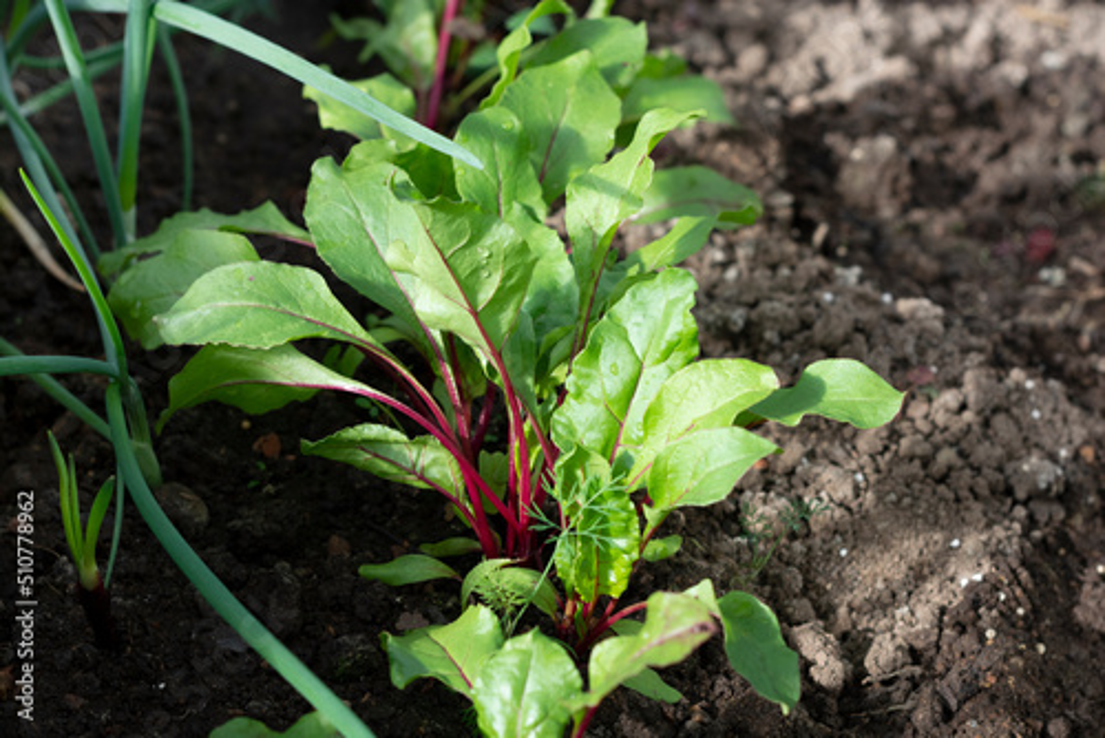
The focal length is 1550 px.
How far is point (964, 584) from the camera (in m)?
0.606
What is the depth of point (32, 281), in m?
0.675
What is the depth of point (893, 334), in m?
0.705
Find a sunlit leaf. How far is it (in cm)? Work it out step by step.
Location: (171, 279)
Edge pixels: (118, 317), (230, 233)
Span in pixels = √((230 − 118)² + (317 − 233)²) = 140 px
Real span ≈ 5.1 cm
Distance = focal length × real span / span in pixels = 1550 × 5.1 / 140 = 56.5 cm
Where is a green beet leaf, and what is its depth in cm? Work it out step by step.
Location: (421, 255)
Edge pixels: (310, 188), (516, 312)
Span in pixels = √((516 − 310)² + (312 − 188)²) = 240 px
Real span ≈ 7.9 cm
Distance = focal length × real span / span in pixels = 1550 × 7.9 / 240 = 51.0 cm
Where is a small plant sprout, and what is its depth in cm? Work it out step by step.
Location: (87, 546)
Edge pixels: (51, 434), (107, 648)
Span in pixels = √((107 − 51)² + (648 − 434)²) = 221 px
Real span ≈ 7.4 cm
Distance = focal length × real span / span in pixels = 1550 × 7.4 / 221 = 51.9 cm
